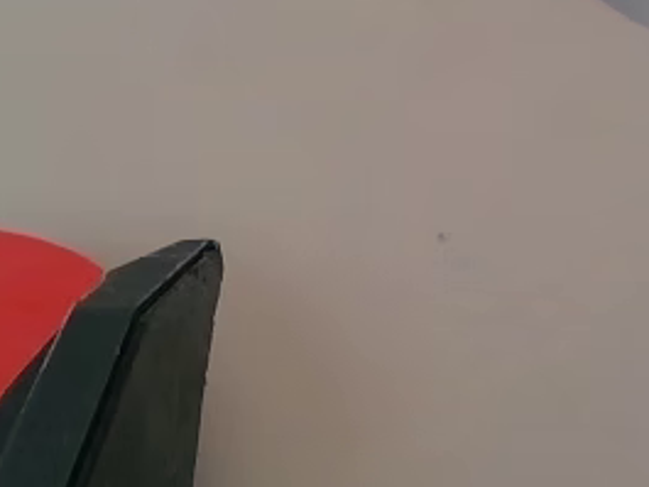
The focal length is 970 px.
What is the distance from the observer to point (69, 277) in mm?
278

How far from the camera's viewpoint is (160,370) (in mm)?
103

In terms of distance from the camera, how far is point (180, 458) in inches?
4.25

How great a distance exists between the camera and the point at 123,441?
0.091 meters
